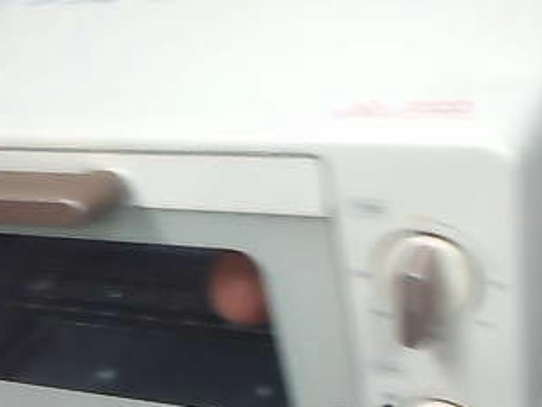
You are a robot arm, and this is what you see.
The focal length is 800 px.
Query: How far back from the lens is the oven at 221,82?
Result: About 12.7 in.
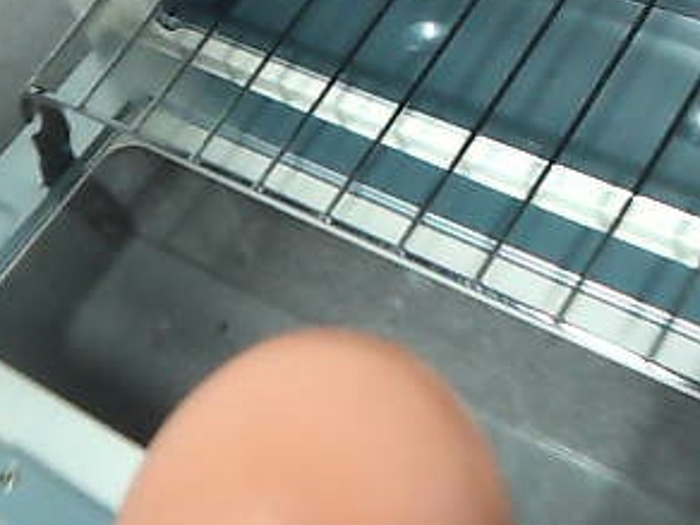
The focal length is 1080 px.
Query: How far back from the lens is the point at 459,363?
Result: About 13.7 in.
